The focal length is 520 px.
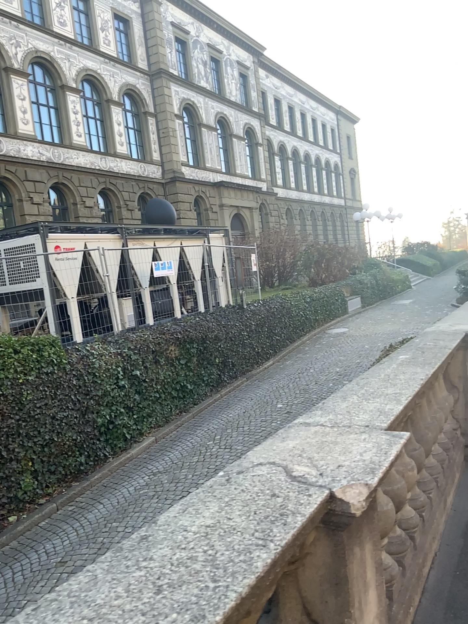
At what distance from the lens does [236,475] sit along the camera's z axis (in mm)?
1373

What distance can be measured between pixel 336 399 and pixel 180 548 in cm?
121

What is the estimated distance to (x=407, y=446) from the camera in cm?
288

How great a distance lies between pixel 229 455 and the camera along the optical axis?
1.56m

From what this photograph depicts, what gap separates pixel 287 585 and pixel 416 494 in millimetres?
1647

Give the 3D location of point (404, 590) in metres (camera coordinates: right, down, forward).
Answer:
(0.76, 1.26, 2.28)

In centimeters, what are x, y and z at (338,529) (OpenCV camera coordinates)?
(29, 61, 141)

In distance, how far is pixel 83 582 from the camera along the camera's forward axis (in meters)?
0.95

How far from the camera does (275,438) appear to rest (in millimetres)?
1670

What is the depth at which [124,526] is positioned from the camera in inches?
46.5

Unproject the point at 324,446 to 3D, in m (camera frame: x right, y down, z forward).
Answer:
(0.28, 0.43, 1.57)

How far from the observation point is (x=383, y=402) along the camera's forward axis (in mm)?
2053

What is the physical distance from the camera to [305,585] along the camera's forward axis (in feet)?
4.83

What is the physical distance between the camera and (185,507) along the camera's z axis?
3.99 feet
